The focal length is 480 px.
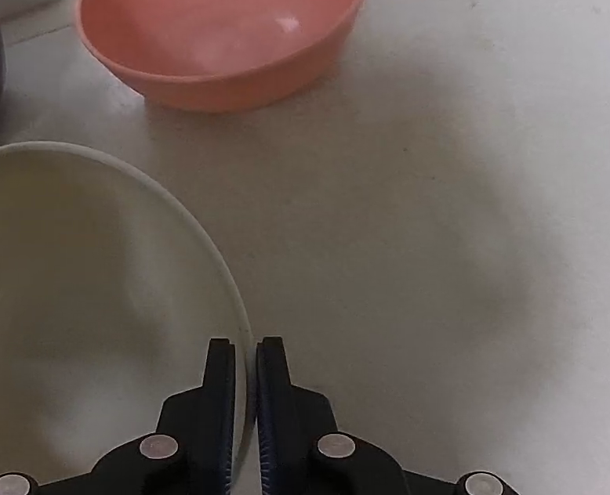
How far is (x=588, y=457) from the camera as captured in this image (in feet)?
0.428

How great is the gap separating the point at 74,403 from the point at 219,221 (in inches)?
3.05

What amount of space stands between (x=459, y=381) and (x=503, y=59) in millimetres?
132

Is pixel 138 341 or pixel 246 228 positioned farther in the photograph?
pixel 246 228

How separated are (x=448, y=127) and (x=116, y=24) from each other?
0.480 feet

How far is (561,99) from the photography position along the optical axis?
176 millimetres

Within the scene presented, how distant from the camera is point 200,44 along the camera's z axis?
191 millimetres

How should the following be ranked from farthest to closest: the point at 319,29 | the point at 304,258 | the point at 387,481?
the point at 319,29, the point at 304,258, the point at 387,481

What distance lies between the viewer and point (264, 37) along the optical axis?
0.191m

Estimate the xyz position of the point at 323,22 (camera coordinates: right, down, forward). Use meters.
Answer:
(0.010, -0.096, 0.190)

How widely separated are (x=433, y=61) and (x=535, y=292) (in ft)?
0.326

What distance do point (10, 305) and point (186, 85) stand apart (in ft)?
0.308

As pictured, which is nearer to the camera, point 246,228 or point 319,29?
point 246,228

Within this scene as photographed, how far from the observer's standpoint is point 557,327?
0.480 feet

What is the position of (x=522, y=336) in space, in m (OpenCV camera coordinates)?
(0.072, 0.029, 0.146)

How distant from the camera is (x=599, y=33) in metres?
0.188

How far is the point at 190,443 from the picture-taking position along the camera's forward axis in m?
0.079

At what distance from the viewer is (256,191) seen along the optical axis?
0.166 meters

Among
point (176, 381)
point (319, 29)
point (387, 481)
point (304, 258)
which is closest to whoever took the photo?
point (387, 481)

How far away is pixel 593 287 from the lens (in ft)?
0.493

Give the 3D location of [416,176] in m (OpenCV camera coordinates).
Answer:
(0.040, -0.025, 0.166)

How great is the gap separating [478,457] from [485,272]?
60 millimetres

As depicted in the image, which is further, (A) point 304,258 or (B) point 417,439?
(A) point 304,258
